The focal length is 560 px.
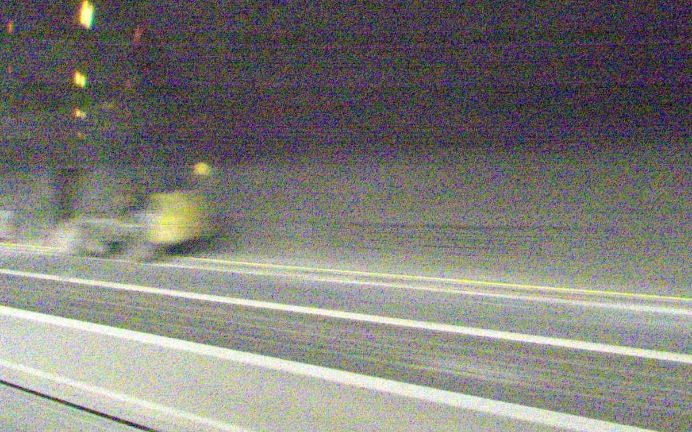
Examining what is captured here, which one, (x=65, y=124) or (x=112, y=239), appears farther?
(x=65, y=124)

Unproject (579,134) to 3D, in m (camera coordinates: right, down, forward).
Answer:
(3.80, -1.29, 9.13)

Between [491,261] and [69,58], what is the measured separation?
38.6 ft

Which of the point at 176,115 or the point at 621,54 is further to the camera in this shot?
the point at 176,115

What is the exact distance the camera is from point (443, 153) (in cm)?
1041

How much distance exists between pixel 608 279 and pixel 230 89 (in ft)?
28.0

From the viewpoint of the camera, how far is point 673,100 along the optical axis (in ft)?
27.3

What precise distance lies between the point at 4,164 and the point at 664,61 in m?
19.3

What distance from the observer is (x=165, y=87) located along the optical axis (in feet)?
44.7

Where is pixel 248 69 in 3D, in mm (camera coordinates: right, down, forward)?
(-2091, -3039, 12014)

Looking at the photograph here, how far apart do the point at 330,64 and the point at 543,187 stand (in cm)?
464

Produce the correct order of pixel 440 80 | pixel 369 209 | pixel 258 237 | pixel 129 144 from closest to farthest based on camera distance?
pixel 440 80 → pixel 369 209 → pixel 258 237 → pixel 129 144

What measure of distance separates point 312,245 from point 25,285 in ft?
17.2

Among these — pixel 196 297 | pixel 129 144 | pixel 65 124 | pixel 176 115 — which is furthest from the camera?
pixel 65 124

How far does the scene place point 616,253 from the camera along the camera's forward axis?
345 inches

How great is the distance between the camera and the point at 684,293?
759 cm

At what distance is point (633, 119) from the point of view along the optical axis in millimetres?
8677

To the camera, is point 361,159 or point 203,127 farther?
point 203,127

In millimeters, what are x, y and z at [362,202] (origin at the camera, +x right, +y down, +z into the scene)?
(329, -266, 11349)

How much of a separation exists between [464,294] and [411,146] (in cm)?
338

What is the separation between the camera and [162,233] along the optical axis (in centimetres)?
1183

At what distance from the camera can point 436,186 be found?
10494 mm

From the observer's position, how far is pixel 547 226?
939 centimetres
